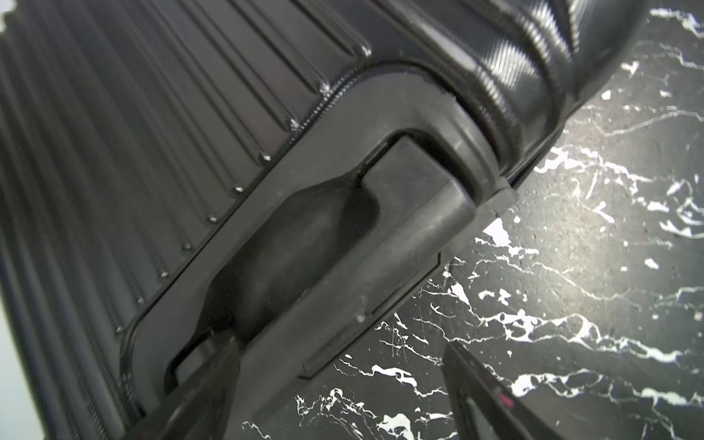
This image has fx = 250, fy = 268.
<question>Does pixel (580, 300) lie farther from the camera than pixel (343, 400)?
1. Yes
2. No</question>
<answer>2. No</answer>
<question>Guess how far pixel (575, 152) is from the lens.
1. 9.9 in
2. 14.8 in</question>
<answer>1. 9.9 in</answer>
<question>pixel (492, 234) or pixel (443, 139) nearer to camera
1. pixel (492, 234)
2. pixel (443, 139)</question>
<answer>2. pixel (443, 139)</answer>
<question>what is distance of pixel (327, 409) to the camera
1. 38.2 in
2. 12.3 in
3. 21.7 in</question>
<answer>2. 12.3 in</answer>
